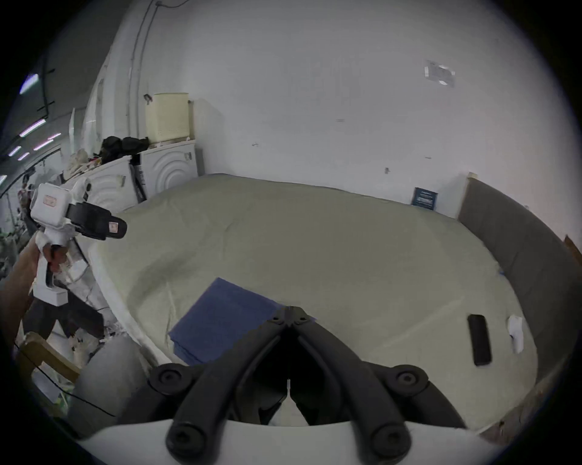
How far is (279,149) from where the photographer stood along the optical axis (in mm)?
1172

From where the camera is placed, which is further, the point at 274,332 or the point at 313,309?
the point at 313,309

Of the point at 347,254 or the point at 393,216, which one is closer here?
the point at 347,254

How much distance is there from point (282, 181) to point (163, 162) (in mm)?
980

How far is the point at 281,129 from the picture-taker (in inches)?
42.96

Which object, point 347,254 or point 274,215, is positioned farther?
point 274,215

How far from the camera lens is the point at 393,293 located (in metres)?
0.36

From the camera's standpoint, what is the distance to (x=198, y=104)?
1.19m

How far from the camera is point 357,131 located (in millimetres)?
922

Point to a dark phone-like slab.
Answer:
(478, 339)

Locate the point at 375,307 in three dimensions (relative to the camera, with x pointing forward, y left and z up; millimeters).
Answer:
(334, -188, -166)

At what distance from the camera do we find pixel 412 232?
61.1 centimetres

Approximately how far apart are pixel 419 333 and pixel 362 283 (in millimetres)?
191

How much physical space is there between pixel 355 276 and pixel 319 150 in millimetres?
943

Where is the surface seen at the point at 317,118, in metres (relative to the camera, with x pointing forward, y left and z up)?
(0.971, -0.172, 0.759)

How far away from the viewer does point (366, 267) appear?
1.463 feet

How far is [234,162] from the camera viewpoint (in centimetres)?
136.7

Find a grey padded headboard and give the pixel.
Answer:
(516, 251)

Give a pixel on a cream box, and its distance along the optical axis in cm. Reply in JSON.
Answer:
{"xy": [167, 117], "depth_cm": 100.6}

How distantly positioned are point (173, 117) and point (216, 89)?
0.46 meters
